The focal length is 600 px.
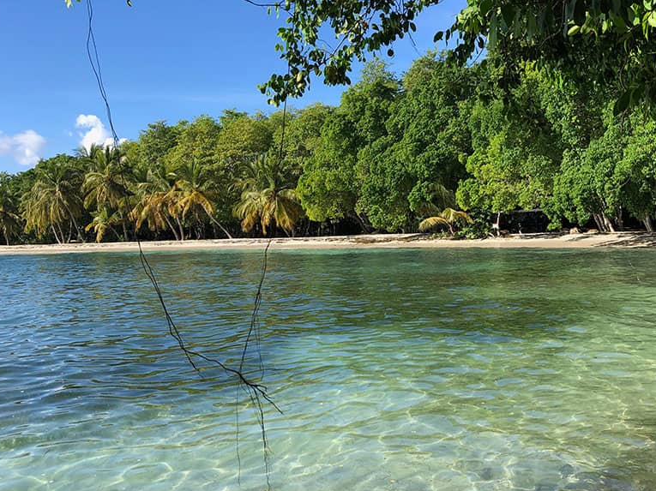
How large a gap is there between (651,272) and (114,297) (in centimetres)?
1703

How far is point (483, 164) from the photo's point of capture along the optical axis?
35.2m

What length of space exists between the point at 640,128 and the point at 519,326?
17188mm

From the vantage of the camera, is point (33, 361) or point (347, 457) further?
point (33, 361)

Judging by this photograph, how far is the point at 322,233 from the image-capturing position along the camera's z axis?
58563 mm

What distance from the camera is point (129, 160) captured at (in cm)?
6174

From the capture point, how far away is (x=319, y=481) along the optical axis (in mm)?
4812

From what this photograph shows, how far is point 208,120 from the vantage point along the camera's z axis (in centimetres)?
6183

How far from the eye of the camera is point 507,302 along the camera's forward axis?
14095 millimetres

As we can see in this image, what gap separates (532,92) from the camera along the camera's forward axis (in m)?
28.2

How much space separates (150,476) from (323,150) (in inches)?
1643

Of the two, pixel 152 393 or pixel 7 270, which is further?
pixel 7 270

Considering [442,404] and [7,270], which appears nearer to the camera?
[442,404]

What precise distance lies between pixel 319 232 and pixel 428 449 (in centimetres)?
5212

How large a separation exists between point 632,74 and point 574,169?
81.4 ft

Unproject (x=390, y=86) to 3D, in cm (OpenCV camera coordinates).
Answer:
(529, -1335, 5020)

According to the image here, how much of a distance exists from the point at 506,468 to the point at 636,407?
2.18 m

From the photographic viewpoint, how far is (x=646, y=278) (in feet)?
56.5

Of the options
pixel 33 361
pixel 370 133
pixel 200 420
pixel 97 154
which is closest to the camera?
pixel 200 420

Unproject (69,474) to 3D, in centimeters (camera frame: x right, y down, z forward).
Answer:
(-223, 198, 519)

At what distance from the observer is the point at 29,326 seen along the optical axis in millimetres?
13882

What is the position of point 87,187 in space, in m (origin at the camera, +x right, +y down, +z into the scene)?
(-23.32, -5.67, 58.49)

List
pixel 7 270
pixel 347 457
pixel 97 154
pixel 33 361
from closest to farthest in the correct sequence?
pixel 347 457
pixel 33 361
pixel 7 270
pixel 97 154
